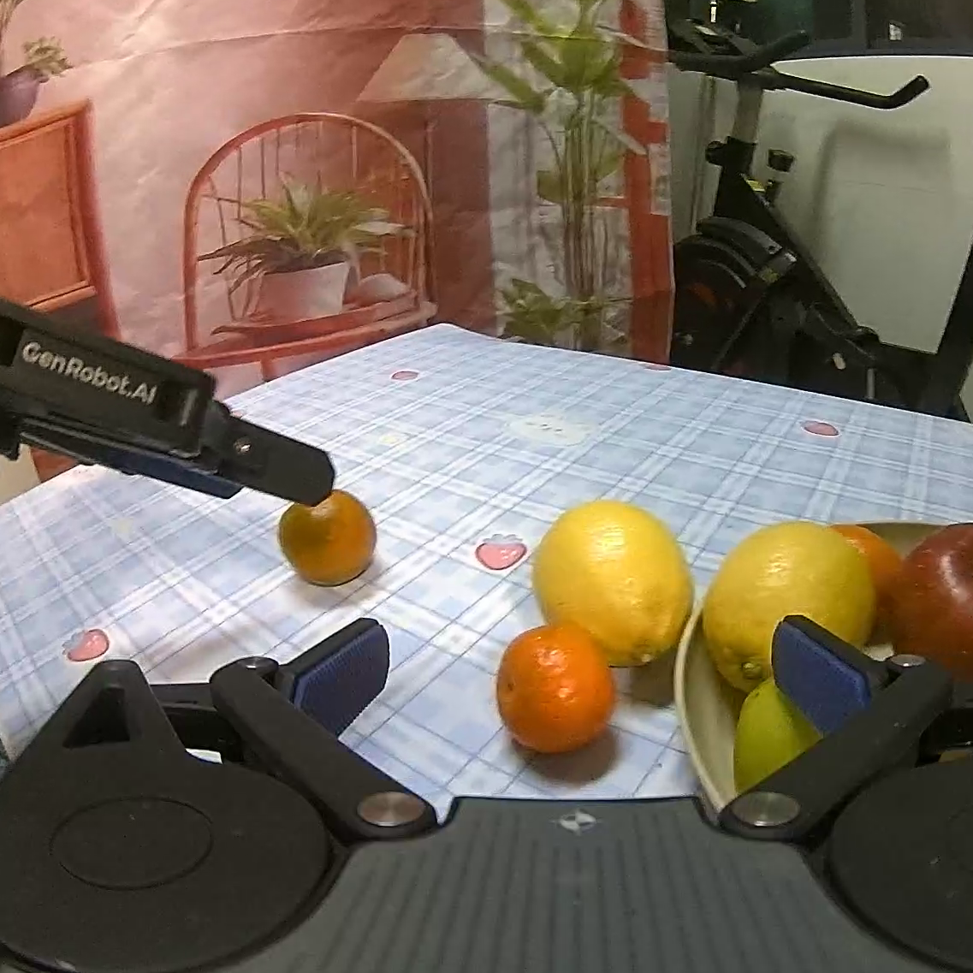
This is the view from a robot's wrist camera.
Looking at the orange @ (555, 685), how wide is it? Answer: about 3.4 cm
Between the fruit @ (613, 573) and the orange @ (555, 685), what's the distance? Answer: about 4.5 cm
